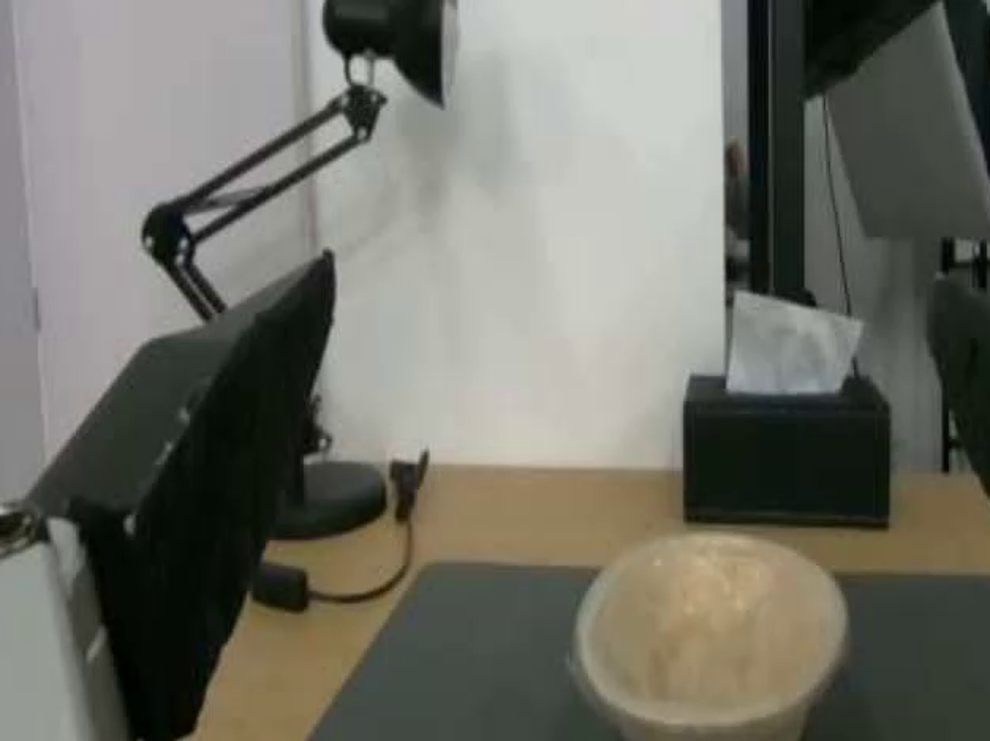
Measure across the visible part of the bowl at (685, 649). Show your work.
Actual size ≈ 14.6 cm
Opposite edges: (584, 599), (810, 712)
Size in pixels = √((810 − 584)² + (712 − 599)²) = 253 px
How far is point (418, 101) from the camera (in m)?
0.981
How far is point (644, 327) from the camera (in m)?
0.945
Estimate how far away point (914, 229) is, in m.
2.044
